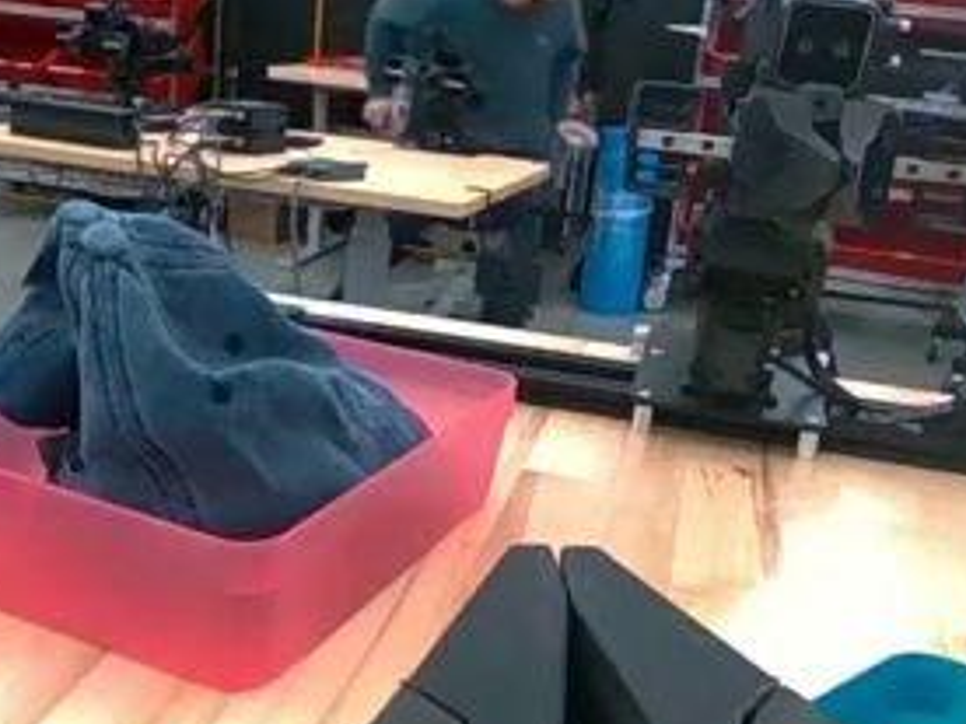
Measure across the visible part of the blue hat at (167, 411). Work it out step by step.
Real span ≈ 11.4 cm
Opposite edges: (97, 495), (264, 298)
Span in the image = √((264 - 97)² + (495 - 298)²) = 258 px
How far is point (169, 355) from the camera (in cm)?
43.2
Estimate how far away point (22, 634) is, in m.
0.461
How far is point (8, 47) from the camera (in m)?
5.299
